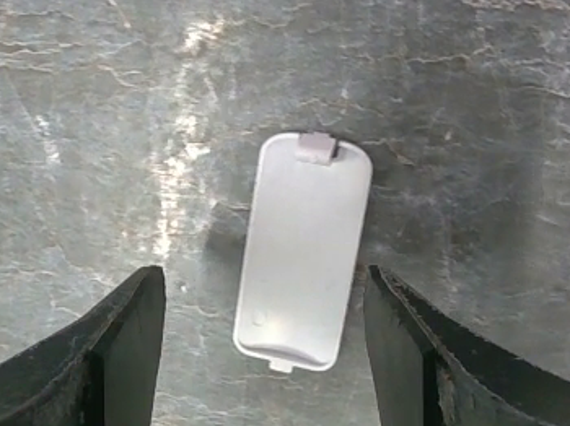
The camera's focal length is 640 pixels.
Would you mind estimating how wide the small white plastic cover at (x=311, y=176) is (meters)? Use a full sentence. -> Edge to edge, the small white plastic cover at (x=311, y=176) spans 0.028 m.
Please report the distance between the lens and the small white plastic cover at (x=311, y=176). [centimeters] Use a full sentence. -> Along the camera's viewing axis, the small white plastic cover at (x=311, y=176) is 15.5 cm out.
